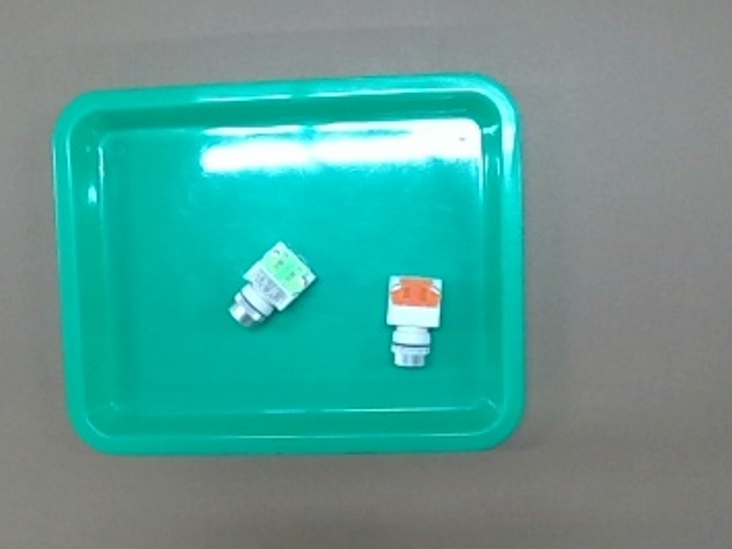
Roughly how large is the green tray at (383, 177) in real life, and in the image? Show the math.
True size ≈ 33.0 cm
Opposite edges: (62, 279), (520, 259)
Size in the image = √((520 − 62)² + (279 − 259)²) = 458 px
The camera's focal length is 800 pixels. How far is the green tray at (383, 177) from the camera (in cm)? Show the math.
Distance = focal length × true size ÷ size in the image = 800 × 33.0 ÷ 458 = 57.6 cm
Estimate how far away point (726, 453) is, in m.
0.582
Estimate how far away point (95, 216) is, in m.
0.593
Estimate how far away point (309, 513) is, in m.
0.609
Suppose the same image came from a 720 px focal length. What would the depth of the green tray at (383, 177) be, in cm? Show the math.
Distance = focal length × true size ÷ size in the image = 720 × 33.0 ÷ 458 = 51.9 cm
